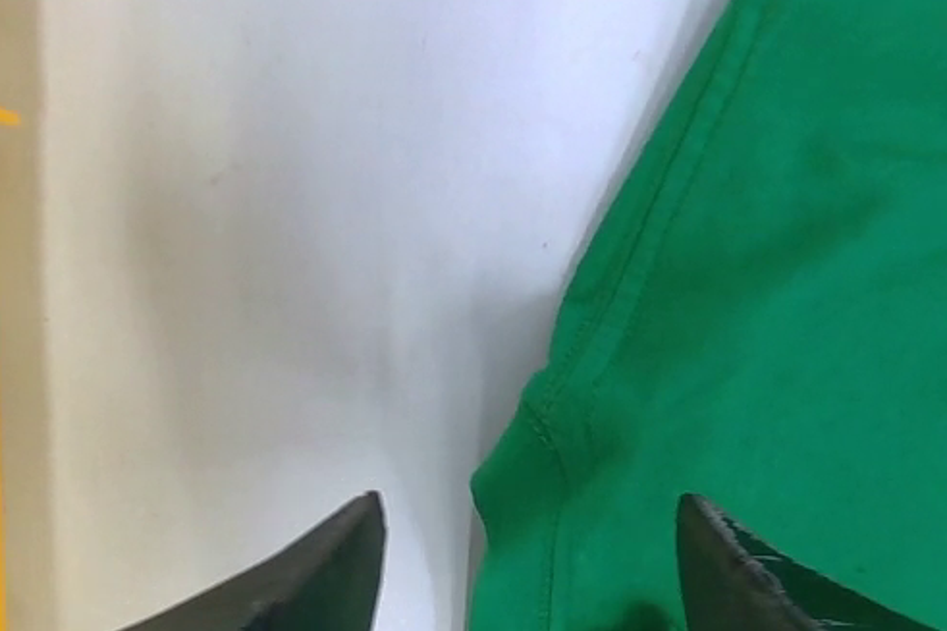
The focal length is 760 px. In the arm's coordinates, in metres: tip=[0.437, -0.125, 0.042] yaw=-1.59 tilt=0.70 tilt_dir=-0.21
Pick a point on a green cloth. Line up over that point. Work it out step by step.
Green cloth: pixel (880, 301)
Where the gripper would land: (512, 483)
Offset right in the picture ≈ 0.086 m
Offset up in the picture ≈ 0.040 m
Picture right, in the arm's axes = (cos(yaw), sin(yaw)) = (cos(-1.59), sin(-1.59)) = (-0.019, -1.000)
Picture up, in the arm's axes = (-sin(yaw), cos(yaw)) = (1.000, -0.019)
Move = offset right * picture right + offset up * picture up = 0.086 * (-0.019, -1.000) + 0.040 * (1.000, -0.019) = (0.038, -0.087) m
Target = tip + move = (0.437, -0.125) + (0.038, -0.087) = (0.475, -0.212) m
Distance to move = sqrt(0.038^2 + (-0.087)^2) = 0.095 m
Lined up already (within 0.02 m)? 0.095 >= 0.02, so no
